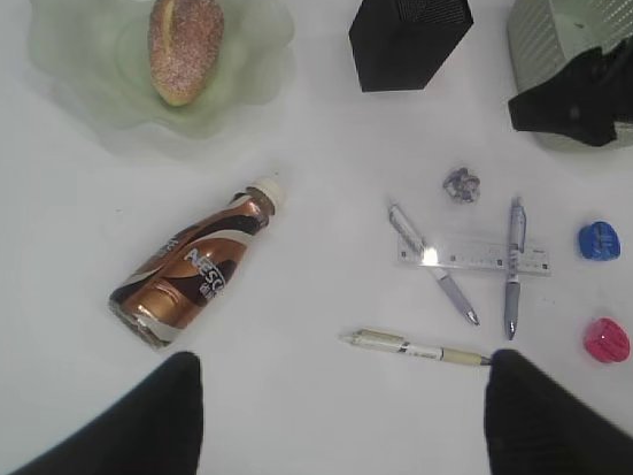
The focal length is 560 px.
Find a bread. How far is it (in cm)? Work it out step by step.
Position in the image: (187, 18)
Endpoints: (148, 47), (218, 47)
Size in pixels = 218 - 148 = 70 px
Physical size ≈ 5.8 cm
Depth = focal length · physical size / size in pixels = 560 · 5.8 / 70 = 46.4 cm
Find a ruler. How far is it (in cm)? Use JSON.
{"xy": [450, 254], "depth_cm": 54.7}
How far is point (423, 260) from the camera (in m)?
0.538
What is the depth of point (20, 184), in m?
0.466
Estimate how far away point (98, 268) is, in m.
0.463
